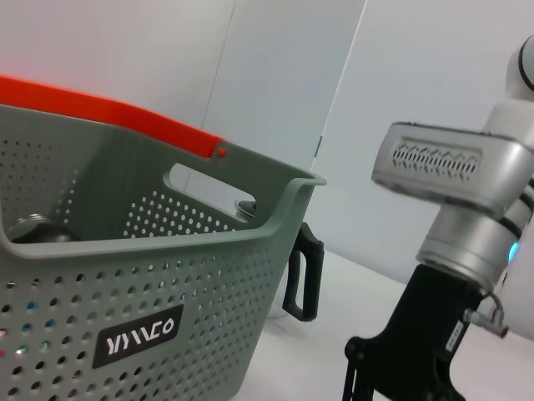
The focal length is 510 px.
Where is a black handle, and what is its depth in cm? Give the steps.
Position in the image: (306, 244)
Edges: (298, 320), (309, 227)
Size in pixels = √((309 - 298)² + (320 - 227)²) = 94 px
True size ≈ 10.4 cm
Distance = focal length · true size / size in pixels = 510 · 10.4 / 94 = 56.4 cm
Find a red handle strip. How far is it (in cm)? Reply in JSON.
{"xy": [17, 92], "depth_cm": 42.8}
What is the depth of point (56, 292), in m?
0.21
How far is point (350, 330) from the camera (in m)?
0.64
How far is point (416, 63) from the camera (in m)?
0.91
